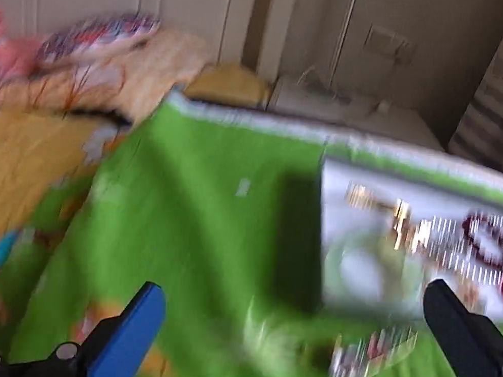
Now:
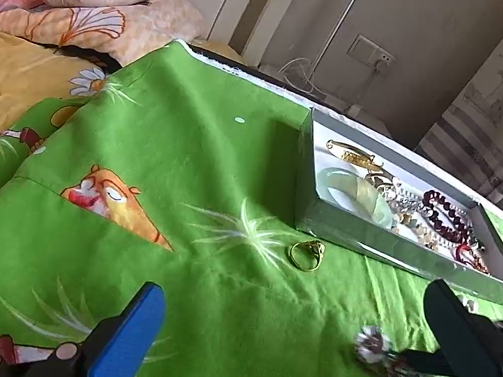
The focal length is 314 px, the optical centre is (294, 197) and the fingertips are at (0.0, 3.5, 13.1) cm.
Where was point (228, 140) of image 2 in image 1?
[232, 220]
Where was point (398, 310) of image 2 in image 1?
out of view
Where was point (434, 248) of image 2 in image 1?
[475, 296]
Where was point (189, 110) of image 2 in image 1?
[183, 196]
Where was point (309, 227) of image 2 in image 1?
[328, 313]
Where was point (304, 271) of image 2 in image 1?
[321, 371]
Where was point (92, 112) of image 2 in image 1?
[83, 229]
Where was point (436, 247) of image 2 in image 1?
[478, 292]
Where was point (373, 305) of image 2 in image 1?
out of view
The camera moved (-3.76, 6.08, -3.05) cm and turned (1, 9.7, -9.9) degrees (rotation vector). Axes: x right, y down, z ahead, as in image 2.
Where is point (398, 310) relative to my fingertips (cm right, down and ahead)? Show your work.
Same point in image 1: out of view, so can't triangulate
Depth ≈ 21.1 cm
Right of the camera ≈ 7.6 cm
Down from the camera ≈ 8.3 cm
From the fingertips = (right, down, depth) − fingertips = (7.6, 8.3, 21.1) − (0.0, 3.5, 13.1) = (7.6, 4.8, 8.0) cm
Between the fingers? no
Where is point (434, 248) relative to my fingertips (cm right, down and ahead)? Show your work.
Same point in image 1: (475, 296)
Lens distortion: too large to triangulate
Depth ≈ 28.4 cm
Right of the camera ≈ 13.7 cm
Down from the camera ≈ 5.0 cm
From the fingertips = (right, down, depth) − fingertips = (13.7, 5.0, 28.4) − (0.0, 3.5, 13.1) = (13.7, 1.5, 15.3) cm
Between the fingers? no
